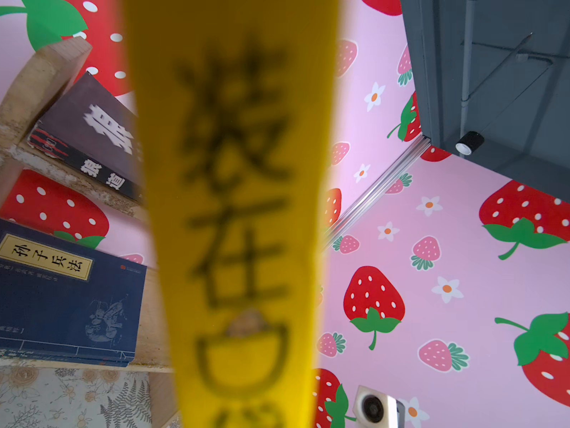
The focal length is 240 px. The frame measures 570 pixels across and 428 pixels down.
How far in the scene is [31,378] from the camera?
35.1 centimetres

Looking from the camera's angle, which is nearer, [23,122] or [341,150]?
[23,122]

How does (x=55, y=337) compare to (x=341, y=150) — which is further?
(x=341, y=150)

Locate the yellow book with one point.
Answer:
[239,222]

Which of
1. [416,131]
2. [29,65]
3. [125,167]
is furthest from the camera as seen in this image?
[416,131]

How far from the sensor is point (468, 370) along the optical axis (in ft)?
1.98

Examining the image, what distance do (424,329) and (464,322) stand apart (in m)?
0.09

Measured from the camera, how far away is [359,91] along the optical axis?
623 millimetres

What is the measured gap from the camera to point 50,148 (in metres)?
0.15

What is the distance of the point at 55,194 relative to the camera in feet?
1.22

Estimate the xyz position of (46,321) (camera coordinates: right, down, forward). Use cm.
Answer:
(-26.0, 10.9, 22.2)

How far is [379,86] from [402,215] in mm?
373

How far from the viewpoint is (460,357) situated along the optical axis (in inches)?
24.31

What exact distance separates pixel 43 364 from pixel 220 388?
1.032 feet

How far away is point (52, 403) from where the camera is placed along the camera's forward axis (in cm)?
35.1

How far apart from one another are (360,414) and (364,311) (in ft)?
1.77

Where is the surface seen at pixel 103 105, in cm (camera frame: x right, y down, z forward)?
(-18.9, -10.5, 22.8)

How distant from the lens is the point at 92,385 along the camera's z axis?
0.41m
